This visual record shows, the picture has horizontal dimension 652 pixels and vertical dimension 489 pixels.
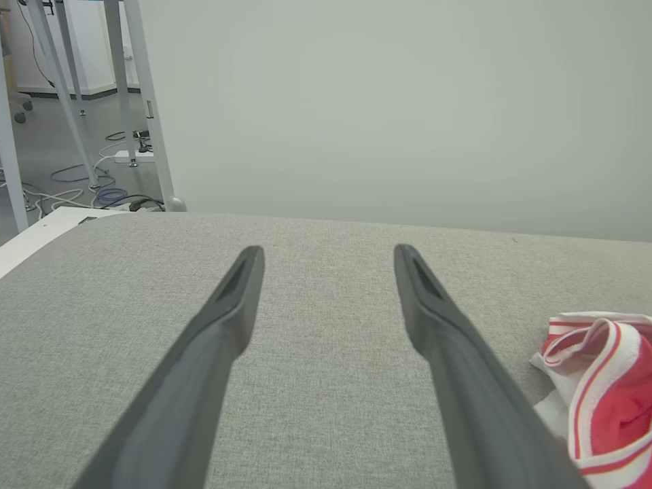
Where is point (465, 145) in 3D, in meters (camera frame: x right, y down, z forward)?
(0.267, -0.192, 0.634)

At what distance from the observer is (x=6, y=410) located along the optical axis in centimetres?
22.4

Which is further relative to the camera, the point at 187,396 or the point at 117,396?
the point at 117,396

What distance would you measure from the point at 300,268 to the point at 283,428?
17.3cm

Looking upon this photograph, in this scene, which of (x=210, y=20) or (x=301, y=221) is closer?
(x=301, y=221)

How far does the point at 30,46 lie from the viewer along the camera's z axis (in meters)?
2.250

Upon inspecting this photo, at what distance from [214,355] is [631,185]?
0.867m

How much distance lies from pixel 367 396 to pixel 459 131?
1.769 feet

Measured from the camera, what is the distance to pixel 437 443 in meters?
0.227

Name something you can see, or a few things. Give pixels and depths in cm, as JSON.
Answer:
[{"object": "garment", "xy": [642, 394], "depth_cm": 20.4}]

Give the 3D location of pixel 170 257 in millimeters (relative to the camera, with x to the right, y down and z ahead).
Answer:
(-181, 14, 379)

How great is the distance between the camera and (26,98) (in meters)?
2.197

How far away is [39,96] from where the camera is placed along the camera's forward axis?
2467 mm

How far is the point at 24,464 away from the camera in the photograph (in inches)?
7.79

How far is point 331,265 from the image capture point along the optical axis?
0.379m

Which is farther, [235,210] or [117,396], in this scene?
[235,210]

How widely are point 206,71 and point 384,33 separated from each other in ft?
1.074

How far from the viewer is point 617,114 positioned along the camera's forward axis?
57.7cm
